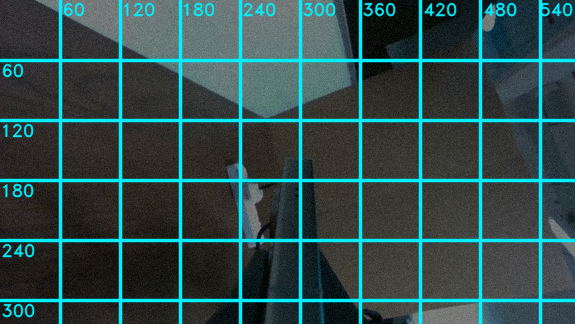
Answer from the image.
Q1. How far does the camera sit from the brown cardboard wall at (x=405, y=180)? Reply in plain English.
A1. I'd say 973 millimeters.

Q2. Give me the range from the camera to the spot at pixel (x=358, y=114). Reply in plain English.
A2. 1036 millimeters, roughly.

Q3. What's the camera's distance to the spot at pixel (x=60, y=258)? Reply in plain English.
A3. 301 millimeters from the camera.

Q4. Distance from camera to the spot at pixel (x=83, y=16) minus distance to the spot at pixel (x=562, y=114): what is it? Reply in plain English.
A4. -2118 millimeters.

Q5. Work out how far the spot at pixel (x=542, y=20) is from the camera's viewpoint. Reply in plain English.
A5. Close to 2411 millimeters.

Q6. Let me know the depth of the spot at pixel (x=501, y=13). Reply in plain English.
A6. Its depth is about 2745 millimeters.

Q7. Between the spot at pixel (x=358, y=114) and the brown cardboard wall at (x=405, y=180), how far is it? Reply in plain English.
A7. 278 millimeters or so.

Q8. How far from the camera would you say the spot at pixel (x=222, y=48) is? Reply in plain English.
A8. Depth: 604 millimeters.

